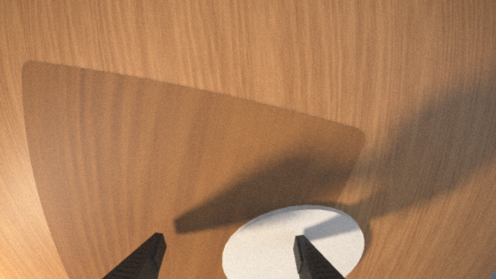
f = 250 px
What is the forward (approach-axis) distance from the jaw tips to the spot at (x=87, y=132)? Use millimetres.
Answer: 8 millimetres
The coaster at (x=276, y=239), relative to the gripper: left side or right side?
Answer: right
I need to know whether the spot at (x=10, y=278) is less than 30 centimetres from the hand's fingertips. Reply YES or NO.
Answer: NO
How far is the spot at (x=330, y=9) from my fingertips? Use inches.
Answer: 5.3 inches
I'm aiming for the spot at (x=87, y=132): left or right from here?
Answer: left
